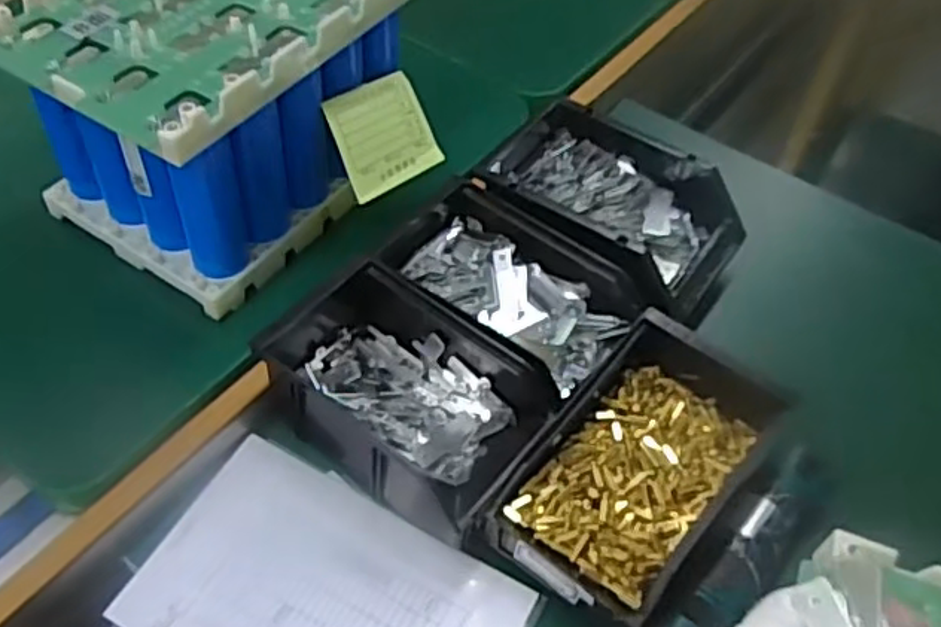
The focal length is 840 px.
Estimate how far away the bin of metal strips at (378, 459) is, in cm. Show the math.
Edge pixels: (284, 317), (505, 475)
Physical size ≈ 17.7 cm
Apparent size = √((505 − 284)² + (475 − 317)²) = 272 px
Depth = focal length × physical size / apparent size = 840 × 17.7 / 272 = 54.7 cm
